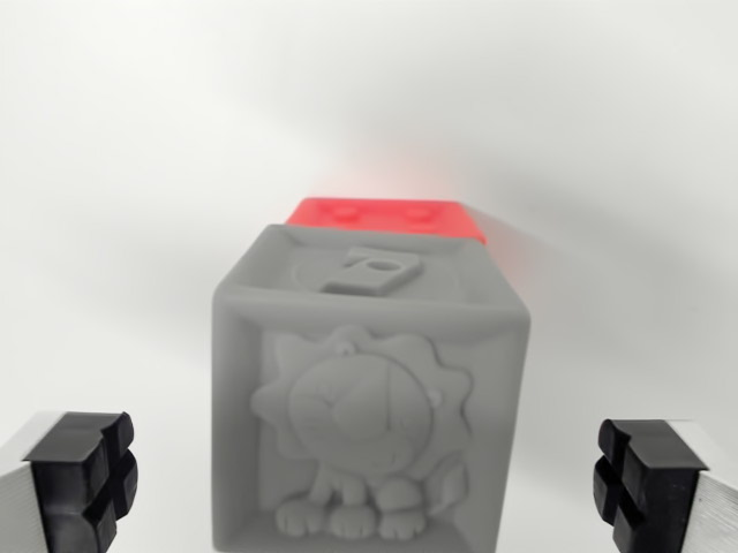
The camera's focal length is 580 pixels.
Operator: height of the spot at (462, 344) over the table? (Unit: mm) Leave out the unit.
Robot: 104
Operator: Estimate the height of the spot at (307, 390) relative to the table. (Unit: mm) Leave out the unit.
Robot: 104
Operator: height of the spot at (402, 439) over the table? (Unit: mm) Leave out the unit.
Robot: 105
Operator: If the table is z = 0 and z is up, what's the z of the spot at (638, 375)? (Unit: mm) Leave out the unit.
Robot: 0
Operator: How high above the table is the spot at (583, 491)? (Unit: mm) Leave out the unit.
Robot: 0
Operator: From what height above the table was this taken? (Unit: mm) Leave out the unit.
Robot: 198
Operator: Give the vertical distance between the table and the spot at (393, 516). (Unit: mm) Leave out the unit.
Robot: 105
